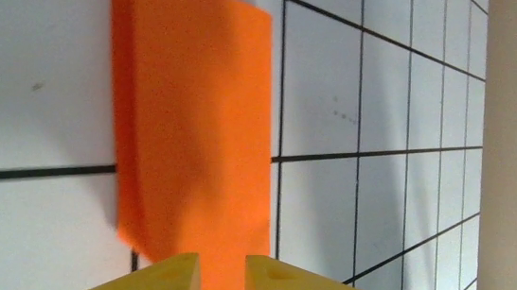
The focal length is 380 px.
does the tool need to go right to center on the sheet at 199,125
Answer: Nope
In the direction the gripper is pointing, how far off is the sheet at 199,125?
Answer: 9.9 centimeters
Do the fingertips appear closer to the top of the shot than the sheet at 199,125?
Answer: Nope
